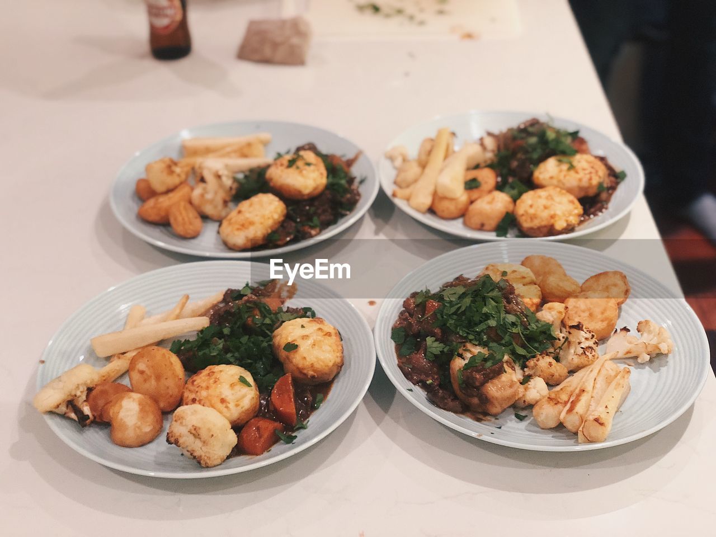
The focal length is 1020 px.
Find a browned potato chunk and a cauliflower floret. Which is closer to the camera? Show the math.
Browned potato chunk: at (547, 212), depth: about 97.3 cm
Cauliflower floret: at (202, 434), depth: about 75.8 cm
Depths: 75.8 < 97.3
Answer: cauliflower floret
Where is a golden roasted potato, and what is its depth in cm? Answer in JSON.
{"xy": [224, 392], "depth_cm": 78.8}
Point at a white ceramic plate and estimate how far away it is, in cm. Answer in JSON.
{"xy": [160, 301], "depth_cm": 92.3}
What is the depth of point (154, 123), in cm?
125.1
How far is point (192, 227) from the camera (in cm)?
99.5
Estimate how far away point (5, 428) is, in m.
0.84
